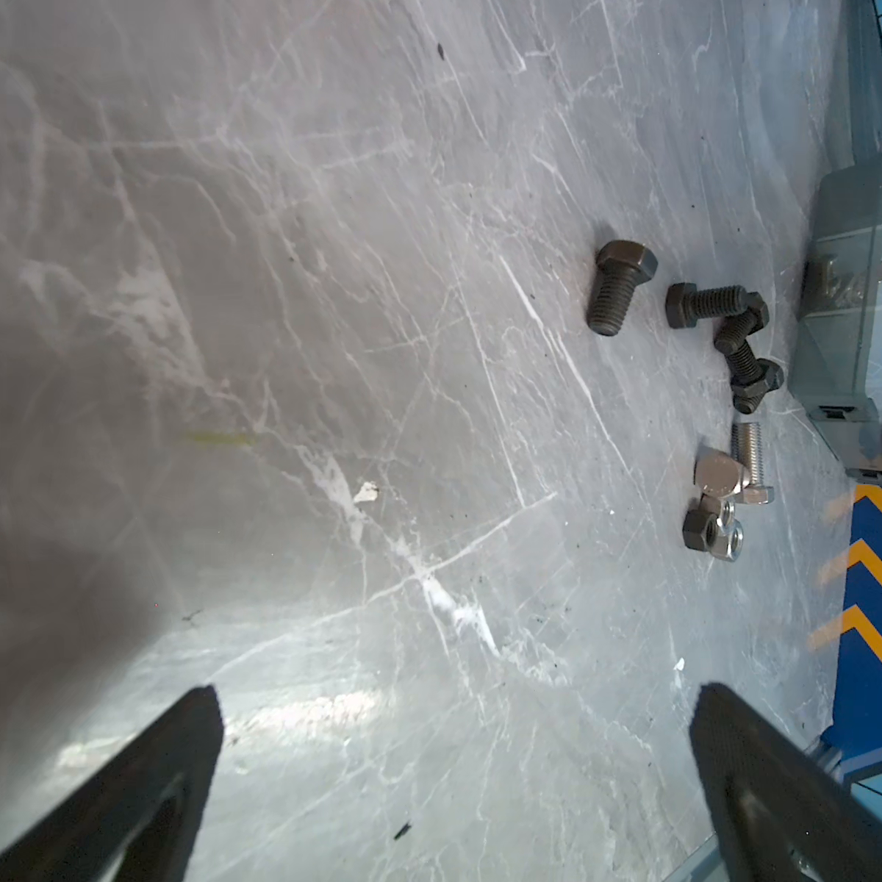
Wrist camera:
What's the left/right, up/down, in/out move that gets the jaws onto the black screw at (x=626, y=262)?
A. 7 cm to the right / 6 cm up / 15 cm forward
B. 7 cm to the left / 6 cm up / 15 cm forward
C. 7 cm to the right / 6 cm down / 15 cm forward
D. 7 cm to the left / 6 cm down / 15 cm forward
A
